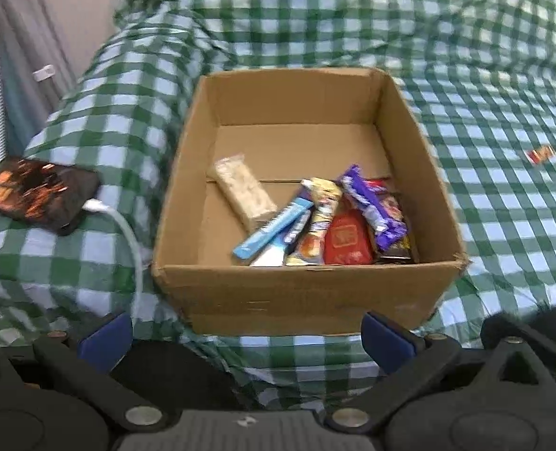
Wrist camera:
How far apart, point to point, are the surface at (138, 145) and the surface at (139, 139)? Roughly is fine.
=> Approx. 1 centimetre.
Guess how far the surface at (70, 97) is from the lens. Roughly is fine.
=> Approx. 42 centimetres.
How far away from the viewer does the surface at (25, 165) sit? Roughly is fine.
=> Approx. 32 centimetres.
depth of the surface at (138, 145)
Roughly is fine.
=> Approx. 39 centimetres.
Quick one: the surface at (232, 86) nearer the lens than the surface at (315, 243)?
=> No.
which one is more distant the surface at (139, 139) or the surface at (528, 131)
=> The surface at (528, 131).
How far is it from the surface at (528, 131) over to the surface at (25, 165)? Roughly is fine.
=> Approx. 85 centimetres.
